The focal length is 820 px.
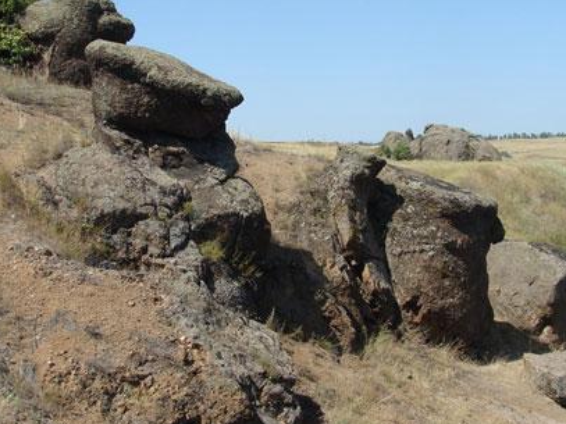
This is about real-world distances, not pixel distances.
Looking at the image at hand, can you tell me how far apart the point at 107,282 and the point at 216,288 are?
5.60 ft

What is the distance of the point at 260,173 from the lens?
1380 cm

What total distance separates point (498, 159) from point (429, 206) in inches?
1636

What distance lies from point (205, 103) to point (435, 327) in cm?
522

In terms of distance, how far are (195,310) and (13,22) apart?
11917mm

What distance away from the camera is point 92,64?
11113mm

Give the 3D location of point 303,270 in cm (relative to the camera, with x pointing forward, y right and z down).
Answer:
(1182, 30, 83)

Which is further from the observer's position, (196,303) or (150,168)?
(150,168)

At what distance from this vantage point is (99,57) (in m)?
10.9

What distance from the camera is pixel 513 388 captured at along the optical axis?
1227cm

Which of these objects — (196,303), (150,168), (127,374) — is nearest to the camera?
(127,374)

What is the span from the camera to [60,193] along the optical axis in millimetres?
9138

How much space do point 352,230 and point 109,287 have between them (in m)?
5.56

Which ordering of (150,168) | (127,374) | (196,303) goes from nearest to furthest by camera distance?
(127,374), (196,303), (150,168)

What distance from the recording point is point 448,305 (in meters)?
13.1

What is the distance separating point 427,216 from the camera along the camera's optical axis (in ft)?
43.4

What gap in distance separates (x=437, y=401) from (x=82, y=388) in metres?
5.70

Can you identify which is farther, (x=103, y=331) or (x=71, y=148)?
(x=71, y=148)

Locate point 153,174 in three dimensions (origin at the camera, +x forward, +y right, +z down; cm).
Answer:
(999, -156, -46)

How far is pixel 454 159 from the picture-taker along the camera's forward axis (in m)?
52.5

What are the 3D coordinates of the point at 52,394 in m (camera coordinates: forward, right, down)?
(6.19, -1.70, 1.34)

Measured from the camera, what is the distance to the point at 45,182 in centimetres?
928

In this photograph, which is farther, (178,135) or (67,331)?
(178,135)
